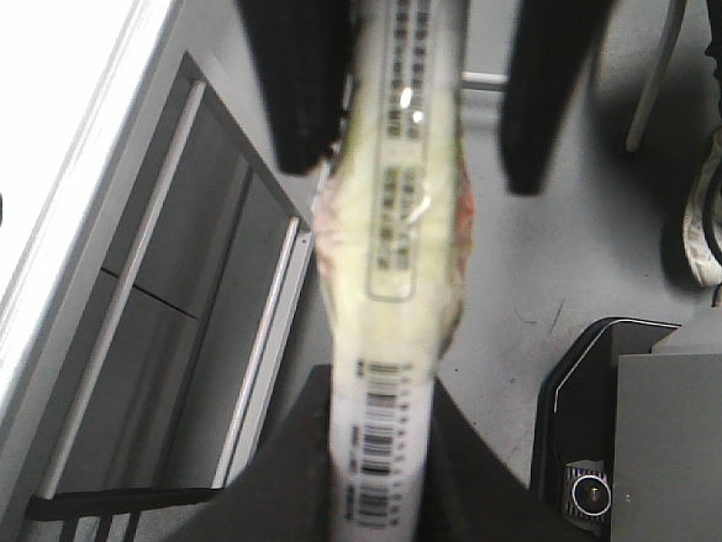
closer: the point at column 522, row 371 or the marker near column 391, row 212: The marker near column 391, row 212.
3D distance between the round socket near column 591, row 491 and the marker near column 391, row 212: 803 mm.
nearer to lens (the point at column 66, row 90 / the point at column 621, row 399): The point at column 66, row 90.
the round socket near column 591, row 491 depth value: 769 mm.
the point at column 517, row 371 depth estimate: 1024 mm.
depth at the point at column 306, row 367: 1083 mm.
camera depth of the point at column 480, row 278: 1083 mm.
